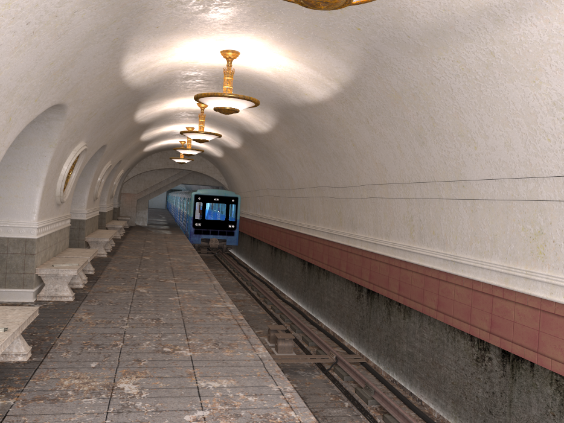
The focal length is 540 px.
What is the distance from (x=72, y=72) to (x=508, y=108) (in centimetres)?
475

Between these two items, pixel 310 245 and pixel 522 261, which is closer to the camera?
pixel 522 261

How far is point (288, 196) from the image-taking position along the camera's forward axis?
15438mm

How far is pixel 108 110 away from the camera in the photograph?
9589mm

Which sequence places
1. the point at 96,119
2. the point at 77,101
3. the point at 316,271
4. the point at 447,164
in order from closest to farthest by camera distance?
the point at 447,164
the point at 77,101
the point at 96,119
the point at 316,271

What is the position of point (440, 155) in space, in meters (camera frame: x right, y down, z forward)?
(2.04, -0.72, 6.88)

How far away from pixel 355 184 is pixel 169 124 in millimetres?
8031

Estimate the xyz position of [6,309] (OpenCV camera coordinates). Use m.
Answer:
(-2.79, 1.00, 5.46)

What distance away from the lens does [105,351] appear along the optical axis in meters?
5.94

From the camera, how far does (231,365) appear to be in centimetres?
573

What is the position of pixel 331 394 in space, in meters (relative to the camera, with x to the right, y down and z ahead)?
(0.76, 2.82, 8.29)

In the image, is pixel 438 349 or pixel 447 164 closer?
pixel 447 164

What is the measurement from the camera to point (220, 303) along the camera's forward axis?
8998 millimetres

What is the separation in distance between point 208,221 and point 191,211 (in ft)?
2.82

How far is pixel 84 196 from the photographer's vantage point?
14044 millimetres

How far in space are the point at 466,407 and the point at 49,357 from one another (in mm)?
4962

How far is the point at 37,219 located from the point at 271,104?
199 inches

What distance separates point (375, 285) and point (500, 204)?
3.79 metres

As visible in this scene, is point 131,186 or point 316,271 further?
point 131,186

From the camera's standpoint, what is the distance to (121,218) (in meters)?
26.2

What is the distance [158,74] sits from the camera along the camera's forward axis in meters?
8.96

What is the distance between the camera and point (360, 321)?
1025 cm

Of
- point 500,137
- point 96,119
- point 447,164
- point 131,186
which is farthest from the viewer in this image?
point 131,186
